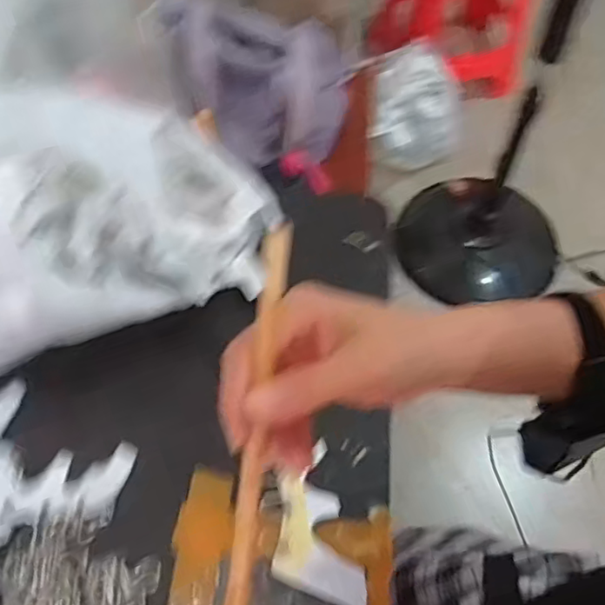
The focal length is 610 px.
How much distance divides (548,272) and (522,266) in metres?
0.065

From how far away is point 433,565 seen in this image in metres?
0.703

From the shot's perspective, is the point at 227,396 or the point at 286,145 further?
the point at 286,145

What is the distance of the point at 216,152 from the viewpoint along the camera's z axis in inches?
28.52

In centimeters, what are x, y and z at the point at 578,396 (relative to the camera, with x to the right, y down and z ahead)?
(16.9, 5.8, 37.3)

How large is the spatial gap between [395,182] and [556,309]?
1374 mm

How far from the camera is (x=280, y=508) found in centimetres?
59.4

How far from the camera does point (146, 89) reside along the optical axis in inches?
37.31

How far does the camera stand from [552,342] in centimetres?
35.9

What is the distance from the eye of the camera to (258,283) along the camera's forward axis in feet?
2.267

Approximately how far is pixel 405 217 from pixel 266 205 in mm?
1040

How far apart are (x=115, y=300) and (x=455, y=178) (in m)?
1.201

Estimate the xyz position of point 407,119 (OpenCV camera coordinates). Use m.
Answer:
(0.263, -0.457, 1.582)

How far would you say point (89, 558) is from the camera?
1.857ft

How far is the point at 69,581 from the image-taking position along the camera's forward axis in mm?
556

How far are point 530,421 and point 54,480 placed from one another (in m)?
0.466

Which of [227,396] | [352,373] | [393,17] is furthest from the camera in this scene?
[393,17]

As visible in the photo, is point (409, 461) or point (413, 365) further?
point (409, 461)

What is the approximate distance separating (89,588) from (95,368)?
0.246 metres

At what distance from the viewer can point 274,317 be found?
283 millimetres

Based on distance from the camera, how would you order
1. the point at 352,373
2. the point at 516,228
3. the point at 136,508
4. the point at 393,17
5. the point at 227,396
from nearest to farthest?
the point at 227,396 → the point at 352,373 → the point at 136,508 → the point at 516,228 → the point at 393,17

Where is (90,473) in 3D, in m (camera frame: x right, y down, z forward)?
(-0.216, 0.175, 0.614)

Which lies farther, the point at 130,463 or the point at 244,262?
the point at 244,262
